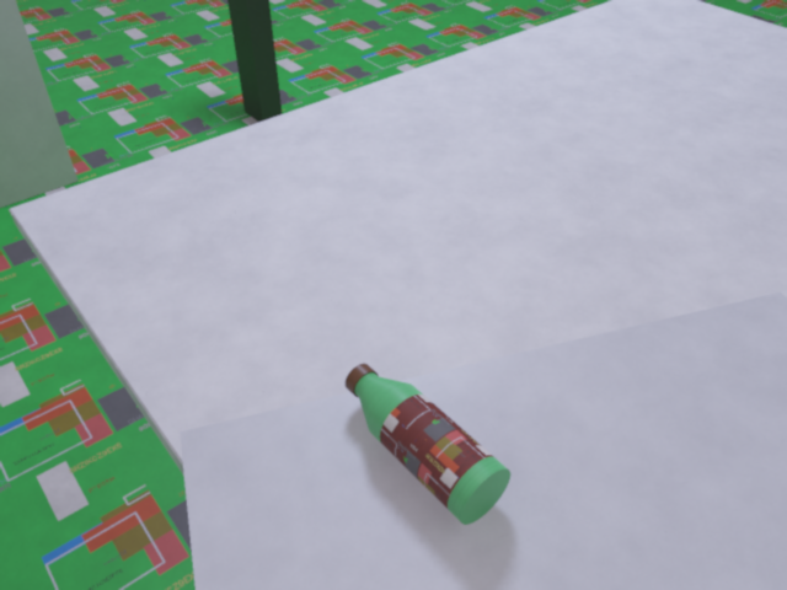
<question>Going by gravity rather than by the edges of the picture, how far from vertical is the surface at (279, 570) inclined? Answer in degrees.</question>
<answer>90 deg</answer>
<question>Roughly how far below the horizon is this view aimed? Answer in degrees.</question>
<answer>42 deg</answer>
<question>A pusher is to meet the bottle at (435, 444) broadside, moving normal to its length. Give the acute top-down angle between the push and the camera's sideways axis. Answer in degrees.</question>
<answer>40 deg</answer>
